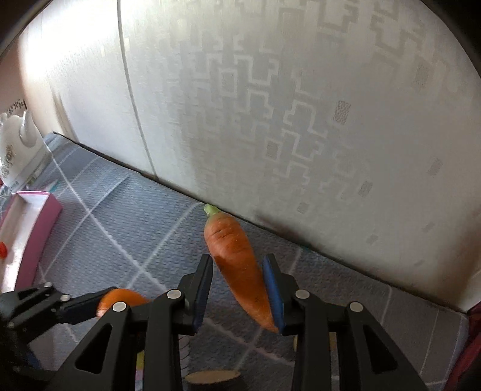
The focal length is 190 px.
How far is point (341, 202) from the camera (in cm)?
11.5
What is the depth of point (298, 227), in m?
0.15
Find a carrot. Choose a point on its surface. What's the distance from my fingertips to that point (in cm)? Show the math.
Where the fingertips would meet: at (238, 261), depth ≈ 12.9 cm
Carrot: at (237, 265), depth ≈ 10.5 cm
Ahead = object depth − fingertip depth = 10.5 − 12.9 = -2.4 cm
Right of the fingertips ≈ 0.0 cm
Down from the fingertips ≈ -0.4 cm
Distance = √(ahead² + right² + down²) = √((-2.4)² + 0.0² + (-0.4)²) = 2.4 cm
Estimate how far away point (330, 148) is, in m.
0.09
